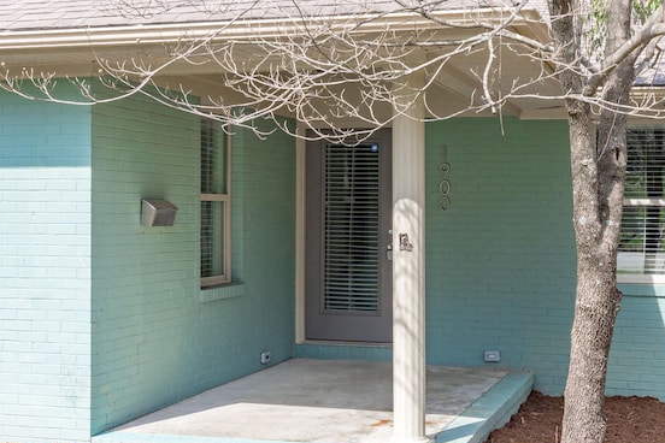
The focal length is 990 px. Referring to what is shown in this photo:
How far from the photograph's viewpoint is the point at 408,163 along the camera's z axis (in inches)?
252

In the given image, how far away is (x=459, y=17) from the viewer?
5.59 meters

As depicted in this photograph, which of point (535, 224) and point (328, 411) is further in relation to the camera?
point (535, 224)

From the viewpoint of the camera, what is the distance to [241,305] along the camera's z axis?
905 cm

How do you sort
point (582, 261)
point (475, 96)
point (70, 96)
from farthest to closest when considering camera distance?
1. point (475, 96)
2. point (70, 96)
3. point (582, 261)

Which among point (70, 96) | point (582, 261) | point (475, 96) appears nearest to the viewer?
point (582, 261)

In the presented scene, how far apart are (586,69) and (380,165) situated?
17.2ft

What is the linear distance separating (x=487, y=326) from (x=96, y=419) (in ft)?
14.0

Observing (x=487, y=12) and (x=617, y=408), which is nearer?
(x=487, y=12)

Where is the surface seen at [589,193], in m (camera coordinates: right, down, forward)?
(1.37, -0.15, 5.24)

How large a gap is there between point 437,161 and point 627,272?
2.12 m

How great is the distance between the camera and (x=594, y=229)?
5242 millimetres

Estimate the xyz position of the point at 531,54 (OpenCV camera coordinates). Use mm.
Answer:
(1243, -1041, 6144)

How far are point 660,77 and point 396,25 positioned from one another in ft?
12.0

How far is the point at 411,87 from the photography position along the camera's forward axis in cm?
634

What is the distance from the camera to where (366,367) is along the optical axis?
379 inches

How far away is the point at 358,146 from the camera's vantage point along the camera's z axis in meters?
10.4

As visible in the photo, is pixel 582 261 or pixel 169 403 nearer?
pixel 582 261

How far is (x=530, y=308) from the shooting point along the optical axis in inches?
376

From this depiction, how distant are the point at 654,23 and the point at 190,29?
2.76m

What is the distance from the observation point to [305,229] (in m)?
10.5

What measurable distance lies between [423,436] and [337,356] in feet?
12.5

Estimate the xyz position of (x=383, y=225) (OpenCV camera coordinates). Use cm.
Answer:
(54, 4, 1031)
